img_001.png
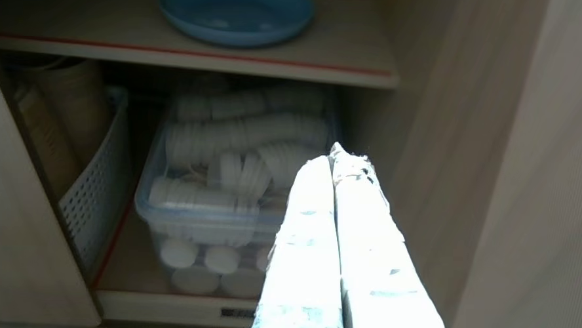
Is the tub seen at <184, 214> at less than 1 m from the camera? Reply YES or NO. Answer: YES
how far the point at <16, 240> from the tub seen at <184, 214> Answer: 0.212 m
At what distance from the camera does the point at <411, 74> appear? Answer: 0.451 m
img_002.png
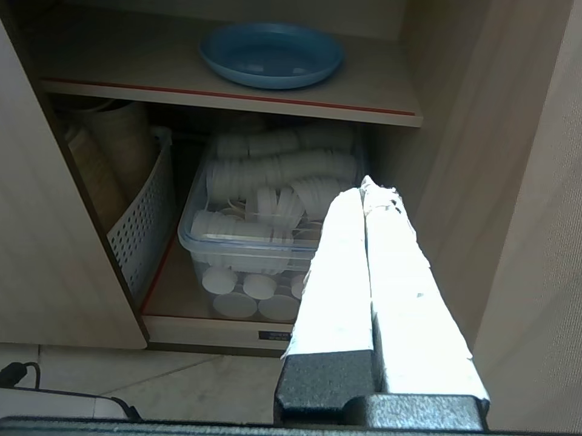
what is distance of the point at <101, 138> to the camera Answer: 0.675 m
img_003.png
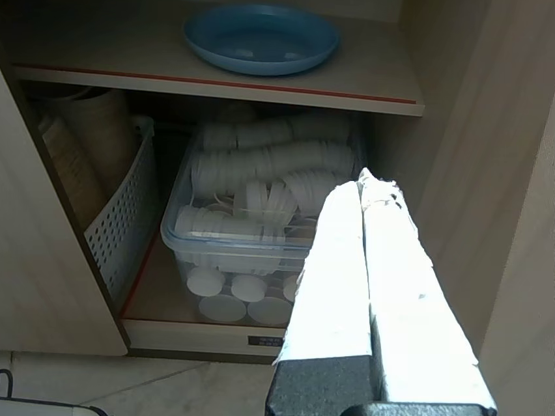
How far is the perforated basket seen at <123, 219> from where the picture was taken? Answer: 0.729 m
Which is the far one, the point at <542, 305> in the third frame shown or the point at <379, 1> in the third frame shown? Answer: the point at <379, 1> in the third frame shown
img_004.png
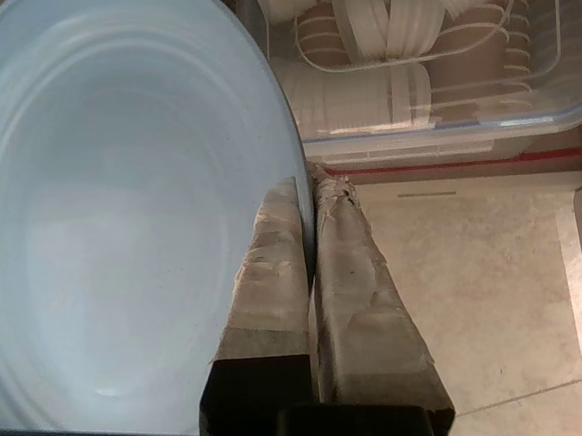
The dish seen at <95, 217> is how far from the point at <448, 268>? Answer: 0.541 m
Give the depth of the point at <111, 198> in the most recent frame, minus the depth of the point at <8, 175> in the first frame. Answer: -0.267 m
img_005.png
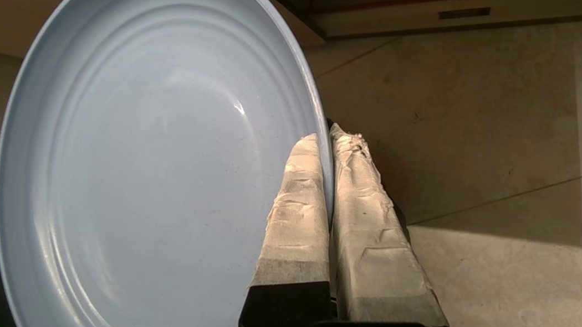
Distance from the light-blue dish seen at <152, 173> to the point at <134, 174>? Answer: 0.012 m
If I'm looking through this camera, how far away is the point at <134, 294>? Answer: 0.184 m
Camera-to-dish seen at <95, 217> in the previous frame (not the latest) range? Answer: 0.190 m
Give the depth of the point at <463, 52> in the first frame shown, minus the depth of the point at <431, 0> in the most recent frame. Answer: -0.190 m
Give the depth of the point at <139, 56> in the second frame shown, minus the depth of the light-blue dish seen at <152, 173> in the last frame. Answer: 0.376 m
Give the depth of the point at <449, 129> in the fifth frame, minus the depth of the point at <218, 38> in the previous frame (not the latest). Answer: 0.472 m
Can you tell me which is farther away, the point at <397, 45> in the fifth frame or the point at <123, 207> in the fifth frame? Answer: the point at <397, 45> in the fifth frame
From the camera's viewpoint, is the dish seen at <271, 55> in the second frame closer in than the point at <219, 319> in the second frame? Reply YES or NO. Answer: YES
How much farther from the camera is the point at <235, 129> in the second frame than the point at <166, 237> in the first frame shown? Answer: 0.173 m
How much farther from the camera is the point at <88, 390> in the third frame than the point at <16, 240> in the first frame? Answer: 0.203 m
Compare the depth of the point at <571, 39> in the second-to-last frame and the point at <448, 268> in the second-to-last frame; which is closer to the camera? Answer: the point at <571, 39> in the second-to-last frame
